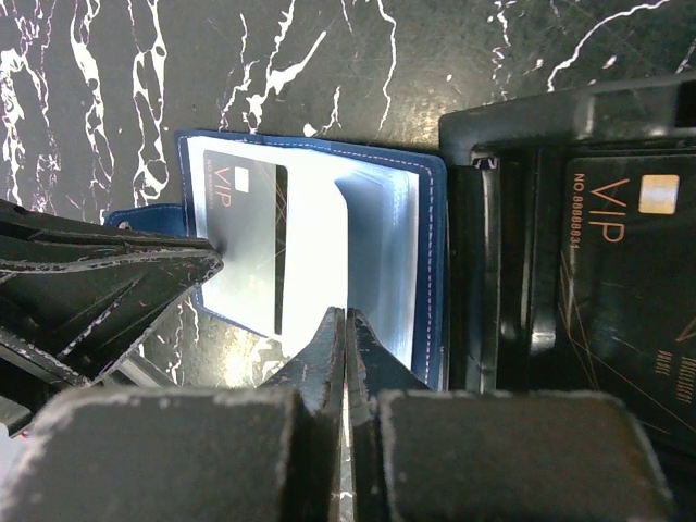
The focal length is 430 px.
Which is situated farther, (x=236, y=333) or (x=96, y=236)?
(x=236, y=333)

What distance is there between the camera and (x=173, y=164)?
232mm

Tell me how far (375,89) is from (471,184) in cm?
7.0

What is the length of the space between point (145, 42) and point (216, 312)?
0.482 ft

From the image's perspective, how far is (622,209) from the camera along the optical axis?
0.419 ft

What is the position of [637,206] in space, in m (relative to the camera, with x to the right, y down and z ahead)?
(0.084, -0.018, 0.125)

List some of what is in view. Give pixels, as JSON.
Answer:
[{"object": "black tray", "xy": [512, 272]}]

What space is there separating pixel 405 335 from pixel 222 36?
6.20 inches

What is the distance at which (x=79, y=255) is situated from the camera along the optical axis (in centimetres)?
16.8

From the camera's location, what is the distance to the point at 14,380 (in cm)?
16.4

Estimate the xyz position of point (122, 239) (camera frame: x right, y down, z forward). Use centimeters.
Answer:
(-10.1, -1.1, 18.6)

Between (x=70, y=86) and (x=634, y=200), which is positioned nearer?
(x=634, y=200)

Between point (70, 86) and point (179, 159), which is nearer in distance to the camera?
point (179, 159)

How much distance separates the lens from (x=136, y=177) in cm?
24.9

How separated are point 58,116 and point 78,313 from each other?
16.4cm

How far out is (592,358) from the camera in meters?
0.145

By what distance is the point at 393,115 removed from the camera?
16.6 centimetres

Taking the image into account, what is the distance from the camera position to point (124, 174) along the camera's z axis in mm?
254
